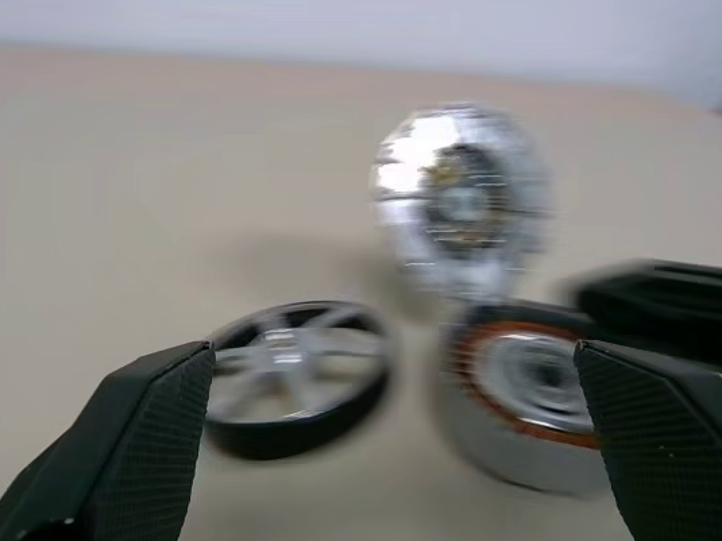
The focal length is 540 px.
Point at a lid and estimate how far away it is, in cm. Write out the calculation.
Pixel: (458, 172)
Opposite edges: (440, 292), (475, 105)
Apparent span = √((475 − 440)² + (292 − 105)²) = 190 px
Physical span ≈ 8.8 cm
Distance from the camera = focal length × physical span / apparent span = 540 × 8.8 / 190 = 25.0 cm
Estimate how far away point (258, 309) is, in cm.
26.1
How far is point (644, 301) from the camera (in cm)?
16.3
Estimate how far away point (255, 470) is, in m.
0.184
